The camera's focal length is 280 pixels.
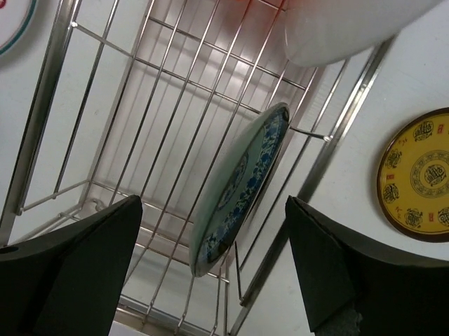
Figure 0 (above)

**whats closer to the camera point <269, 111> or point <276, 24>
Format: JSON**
{"answer": "point <269, 111>"}

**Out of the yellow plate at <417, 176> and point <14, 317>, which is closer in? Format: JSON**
{"answer": "point <14, 317>"}

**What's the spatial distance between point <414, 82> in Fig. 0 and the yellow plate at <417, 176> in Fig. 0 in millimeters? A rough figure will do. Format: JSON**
{"answer_mm": 101}

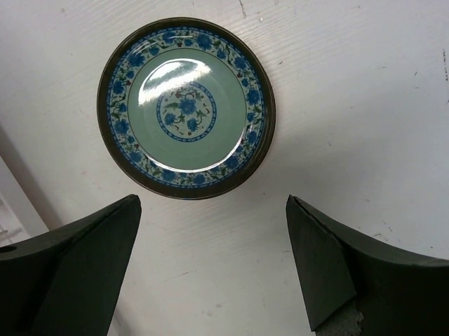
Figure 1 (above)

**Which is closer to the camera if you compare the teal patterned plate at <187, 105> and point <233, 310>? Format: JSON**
{"answer": "teal patterned plate at <187, 105>"}

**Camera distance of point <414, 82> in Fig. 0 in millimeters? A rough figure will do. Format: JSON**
{"answer_mm": 289}

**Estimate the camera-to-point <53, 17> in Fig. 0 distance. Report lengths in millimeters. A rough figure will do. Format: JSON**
{"answer_mm": 284}

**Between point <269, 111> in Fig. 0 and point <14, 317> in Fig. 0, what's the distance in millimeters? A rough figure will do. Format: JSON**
{"answer_mm": 158}

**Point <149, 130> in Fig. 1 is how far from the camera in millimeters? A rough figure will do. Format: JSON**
{"answer_mm": 251}

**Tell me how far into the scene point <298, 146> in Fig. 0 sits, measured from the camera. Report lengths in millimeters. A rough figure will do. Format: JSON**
{"answer_mm": 307}

